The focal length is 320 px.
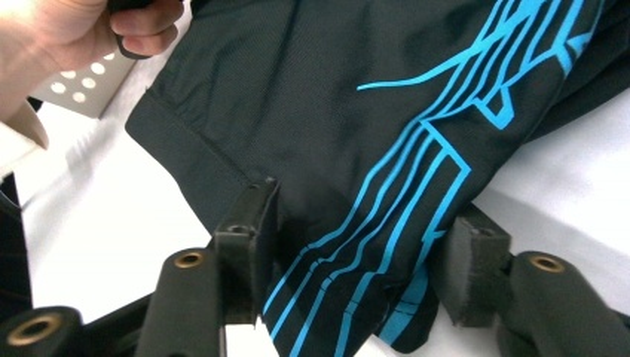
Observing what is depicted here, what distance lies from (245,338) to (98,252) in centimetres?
16.5

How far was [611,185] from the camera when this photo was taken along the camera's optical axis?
8.5 centimetres

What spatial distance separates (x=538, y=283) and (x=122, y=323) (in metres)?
0.077

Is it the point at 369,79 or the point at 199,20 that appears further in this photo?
the point at 199,20

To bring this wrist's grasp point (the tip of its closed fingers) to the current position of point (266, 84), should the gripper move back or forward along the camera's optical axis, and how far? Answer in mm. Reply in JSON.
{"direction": "forward", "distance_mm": 24}

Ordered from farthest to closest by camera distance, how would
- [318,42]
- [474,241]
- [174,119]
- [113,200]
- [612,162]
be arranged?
1. [113,200]
2. [174,119]
3. [318,42]
4. [612,162]
5. [474,241]

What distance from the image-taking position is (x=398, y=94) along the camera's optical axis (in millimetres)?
93

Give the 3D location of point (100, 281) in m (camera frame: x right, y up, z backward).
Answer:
(-0.143, -0.069, -0.214)

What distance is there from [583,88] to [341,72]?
0.218 ft

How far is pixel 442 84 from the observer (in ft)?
0.276

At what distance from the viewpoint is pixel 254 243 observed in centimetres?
7.0

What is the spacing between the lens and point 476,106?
0.075 metres

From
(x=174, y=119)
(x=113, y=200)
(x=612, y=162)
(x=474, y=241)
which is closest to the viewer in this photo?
(x=474, y=241)

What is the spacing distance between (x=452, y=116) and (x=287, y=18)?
0.314ft

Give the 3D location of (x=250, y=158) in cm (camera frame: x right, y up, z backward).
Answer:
(-2.4, 0.7, -11.9)

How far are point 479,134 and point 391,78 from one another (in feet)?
0.115

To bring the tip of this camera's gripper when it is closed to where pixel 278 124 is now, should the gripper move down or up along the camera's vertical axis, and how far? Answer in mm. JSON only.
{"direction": "up", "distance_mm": 27}

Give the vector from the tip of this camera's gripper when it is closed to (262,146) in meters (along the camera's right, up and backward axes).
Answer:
(-0.028, 0.018, -0.007)

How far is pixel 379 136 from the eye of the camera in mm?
90

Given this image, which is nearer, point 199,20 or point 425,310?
point 425,310

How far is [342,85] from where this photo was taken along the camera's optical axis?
0.353 feet

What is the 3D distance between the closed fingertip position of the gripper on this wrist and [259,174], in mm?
29

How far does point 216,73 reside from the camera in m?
0.162

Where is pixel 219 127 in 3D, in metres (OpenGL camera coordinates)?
(-0.042, 0.023, -0.142)

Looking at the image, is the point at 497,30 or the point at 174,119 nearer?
the point at 497,30

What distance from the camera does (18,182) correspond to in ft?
1.209

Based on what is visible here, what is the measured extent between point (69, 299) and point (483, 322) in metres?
0.271
